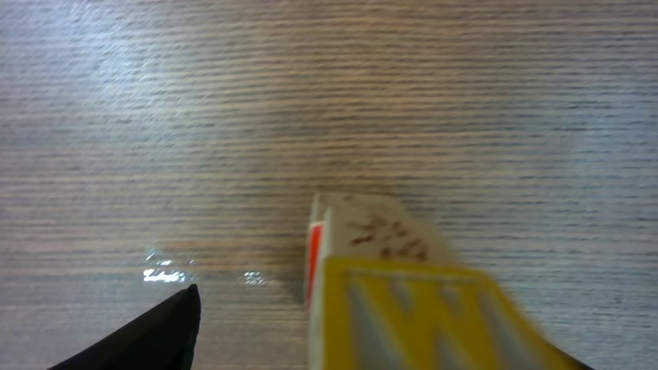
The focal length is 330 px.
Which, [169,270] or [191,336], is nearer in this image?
[191,336]

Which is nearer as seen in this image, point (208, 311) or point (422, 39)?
point (422, 39)

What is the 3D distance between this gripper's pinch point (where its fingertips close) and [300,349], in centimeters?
5.7

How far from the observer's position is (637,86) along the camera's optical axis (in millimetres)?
107

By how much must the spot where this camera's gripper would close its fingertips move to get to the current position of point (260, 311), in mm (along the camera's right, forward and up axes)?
(-26, 39, -17)

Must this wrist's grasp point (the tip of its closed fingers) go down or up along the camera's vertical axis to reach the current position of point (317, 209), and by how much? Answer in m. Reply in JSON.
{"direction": "up", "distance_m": 0.026}

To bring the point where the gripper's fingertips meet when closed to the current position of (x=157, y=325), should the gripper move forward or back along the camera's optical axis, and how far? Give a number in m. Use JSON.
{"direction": "back", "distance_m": 0.023}

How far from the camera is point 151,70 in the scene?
0.11 metres

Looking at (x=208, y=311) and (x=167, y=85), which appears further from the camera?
(x=208, y=311)

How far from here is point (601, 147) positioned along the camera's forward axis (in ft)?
0.37

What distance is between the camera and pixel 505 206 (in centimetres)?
11.9

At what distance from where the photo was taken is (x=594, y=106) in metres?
0.11

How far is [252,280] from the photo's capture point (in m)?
0.13

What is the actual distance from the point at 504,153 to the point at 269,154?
0.08m

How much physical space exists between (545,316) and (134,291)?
0.16 metres

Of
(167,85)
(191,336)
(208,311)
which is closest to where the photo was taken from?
(191,336)

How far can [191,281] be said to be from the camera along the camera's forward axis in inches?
5.15

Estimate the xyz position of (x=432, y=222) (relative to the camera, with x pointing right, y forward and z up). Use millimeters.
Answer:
(39, 121, -14)

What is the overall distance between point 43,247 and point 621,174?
0.21 metres

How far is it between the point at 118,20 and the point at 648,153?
18.1cm

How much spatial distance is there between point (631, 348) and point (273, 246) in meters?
0.15

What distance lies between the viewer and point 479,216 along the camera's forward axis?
4.74 inches

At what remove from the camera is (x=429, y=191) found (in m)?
0.12

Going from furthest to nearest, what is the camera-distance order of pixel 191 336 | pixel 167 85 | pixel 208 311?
pixel 208 311 > pixel 167 85 > pixel 191 336

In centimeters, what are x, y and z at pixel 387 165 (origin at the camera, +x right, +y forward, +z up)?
(2.1, 11.6, 0.6)

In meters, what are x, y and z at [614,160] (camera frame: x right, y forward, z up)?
(0.099, 0.114, 0.008)

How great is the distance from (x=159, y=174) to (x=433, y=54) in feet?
0.34
